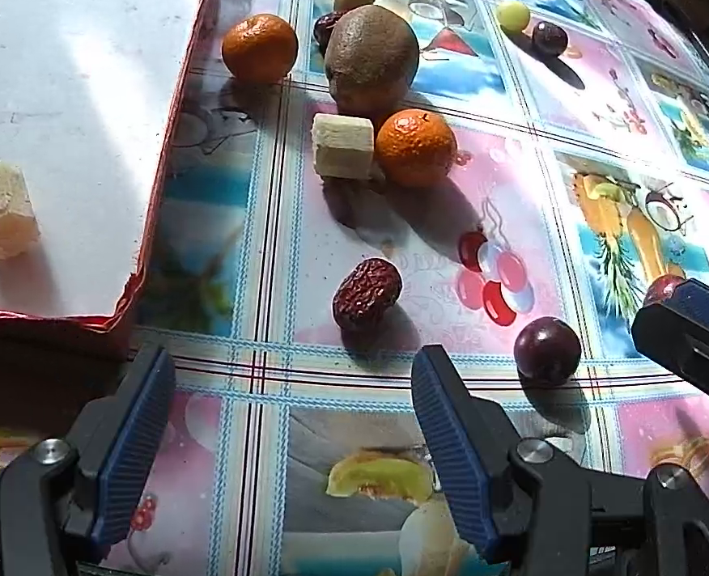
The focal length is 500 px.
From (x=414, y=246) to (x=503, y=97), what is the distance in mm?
130

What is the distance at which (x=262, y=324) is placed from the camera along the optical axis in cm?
17.5

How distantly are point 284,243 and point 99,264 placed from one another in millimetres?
71

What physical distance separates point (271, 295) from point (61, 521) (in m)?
0.125

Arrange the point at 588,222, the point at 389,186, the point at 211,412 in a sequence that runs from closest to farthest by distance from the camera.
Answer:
the point at 211,412
the point at 389,186
the point at 588,222

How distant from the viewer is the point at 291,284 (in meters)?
0.185

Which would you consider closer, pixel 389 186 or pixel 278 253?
pixel 278 253

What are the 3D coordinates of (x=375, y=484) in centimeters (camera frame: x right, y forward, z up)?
(0.8, 15.7, -6.5)

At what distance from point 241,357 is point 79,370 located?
0.056m

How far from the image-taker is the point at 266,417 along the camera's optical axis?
6.29 inches

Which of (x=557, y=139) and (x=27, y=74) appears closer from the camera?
(x=27, y=74)

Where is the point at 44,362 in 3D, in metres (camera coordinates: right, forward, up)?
(-0.103, 0.144, -0.028)

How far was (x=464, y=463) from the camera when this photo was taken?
0.085 metres

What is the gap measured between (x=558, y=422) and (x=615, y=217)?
13.1 centimetres

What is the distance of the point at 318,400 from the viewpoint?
16.8cm

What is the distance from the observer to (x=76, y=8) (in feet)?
0.709

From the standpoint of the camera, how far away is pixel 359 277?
0.176 meters

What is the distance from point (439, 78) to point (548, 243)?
0.112m

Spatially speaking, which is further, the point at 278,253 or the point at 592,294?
the point at 592,294

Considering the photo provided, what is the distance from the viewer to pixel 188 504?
0.139 m

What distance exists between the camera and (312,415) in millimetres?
164

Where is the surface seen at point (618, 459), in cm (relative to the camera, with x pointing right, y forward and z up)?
(11.4, 18.4, -7.5)

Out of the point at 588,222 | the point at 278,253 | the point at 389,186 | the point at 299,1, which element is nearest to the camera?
the point at 278,253
